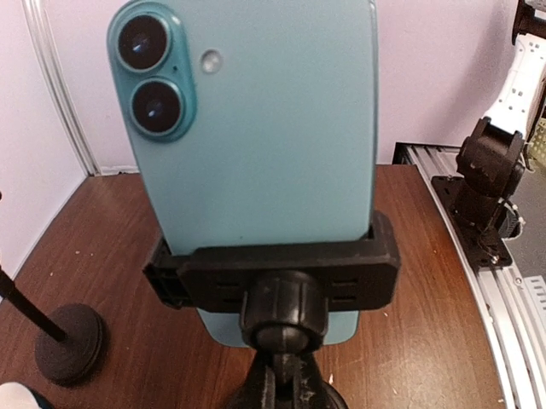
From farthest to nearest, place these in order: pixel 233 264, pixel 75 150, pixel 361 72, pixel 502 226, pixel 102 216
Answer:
1. pixel 75 150
2. pixel 102 216
3. pixel 502 226
4. pixel 233 264
5. pixel 361 72

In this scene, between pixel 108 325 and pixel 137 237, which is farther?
pixel 137 237

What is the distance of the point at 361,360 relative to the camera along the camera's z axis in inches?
9.89

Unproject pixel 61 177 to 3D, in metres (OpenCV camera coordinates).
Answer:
(-0.484, -0.078, 0.507)

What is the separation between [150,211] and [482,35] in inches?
26.58

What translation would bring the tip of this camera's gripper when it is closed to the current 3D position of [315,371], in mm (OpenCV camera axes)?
(9, -7, -19)

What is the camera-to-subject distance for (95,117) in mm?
529

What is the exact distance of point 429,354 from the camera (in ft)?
0.799

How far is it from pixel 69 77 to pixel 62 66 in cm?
3.3

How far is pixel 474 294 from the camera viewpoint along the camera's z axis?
0.285 metres

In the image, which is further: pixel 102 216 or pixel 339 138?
pixel 102 216

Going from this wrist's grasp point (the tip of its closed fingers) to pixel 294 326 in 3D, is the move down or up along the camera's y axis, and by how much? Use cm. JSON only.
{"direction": "up", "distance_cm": 2.3}

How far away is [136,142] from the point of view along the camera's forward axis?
0.238 ft

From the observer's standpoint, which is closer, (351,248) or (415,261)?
(351,248)

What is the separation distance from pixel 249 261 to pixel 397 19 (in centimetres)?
49.6

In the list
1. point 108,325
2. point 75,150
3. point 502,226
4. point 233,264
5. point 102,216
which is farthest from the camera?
point 75,150

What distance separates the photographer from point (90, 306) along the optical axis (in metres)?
0.311

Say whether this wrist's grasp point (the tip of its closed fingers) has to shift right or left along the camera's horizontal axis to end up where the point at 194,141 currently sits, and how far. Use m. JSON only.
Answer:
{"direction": "left", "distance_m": 0.024}

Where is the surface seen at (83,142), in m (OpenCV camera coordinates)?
(-0.466, -0.166, 0.555)

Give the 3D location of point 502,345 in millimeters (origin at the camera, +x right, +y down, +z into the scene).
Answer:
(249, 149, 232)

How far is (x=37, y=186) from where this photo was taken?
0.435m

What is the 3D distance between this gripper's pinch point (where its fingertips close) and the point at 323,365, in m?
0.190

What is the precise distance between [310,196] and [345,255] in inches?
0.76

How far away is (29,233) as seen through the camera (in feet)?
1.342

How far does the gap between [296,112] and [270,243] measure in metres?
0.040

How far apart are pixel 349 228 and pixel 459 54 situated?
20.88 inches

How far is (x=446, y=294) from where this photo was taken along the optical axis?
0.962 feet
